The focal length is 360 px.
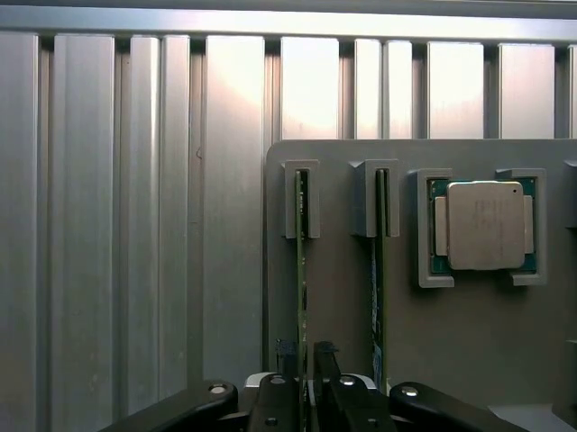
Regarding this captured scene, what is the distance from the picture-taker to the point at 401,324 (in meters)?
0.183

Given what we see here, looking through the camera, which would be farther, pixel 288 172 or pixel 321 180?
pixel 321 180

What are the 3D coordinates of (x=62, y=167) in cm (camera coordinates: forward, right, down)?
(18.4, -11.8, -2.7)

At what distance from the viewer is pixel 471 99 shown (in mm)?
192

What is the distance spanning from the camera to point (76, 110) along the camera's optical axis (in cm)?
18.5

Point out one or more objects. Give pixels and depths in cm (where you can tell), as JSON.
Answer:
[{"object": "square silver processor", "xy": [484, 225], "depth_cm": 17.0}, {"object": "ram", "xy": [302, 270]}]

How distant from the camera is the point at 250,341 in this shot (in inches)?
7.29

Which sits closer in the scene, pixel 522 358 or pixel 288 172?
pixel 288 172

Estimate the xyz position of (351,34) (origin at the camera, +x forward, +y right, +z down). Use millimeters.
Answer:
(190, 34, -100)

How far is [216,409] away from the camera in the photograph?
87 mm

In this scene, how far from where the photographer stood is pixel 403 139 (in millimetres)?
185

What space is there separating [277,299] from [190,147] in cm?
9.2

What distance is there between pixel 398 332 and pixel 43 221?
0.636ft

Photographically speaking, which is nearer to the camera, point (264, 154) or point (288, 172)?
point (288, 172)

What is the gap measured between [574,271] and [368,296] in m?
0.112

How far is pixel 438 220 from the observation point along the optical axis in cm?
17.1

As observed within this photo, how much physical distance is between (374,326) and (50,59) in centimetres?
21.8

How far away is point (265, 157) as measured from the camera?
189mm
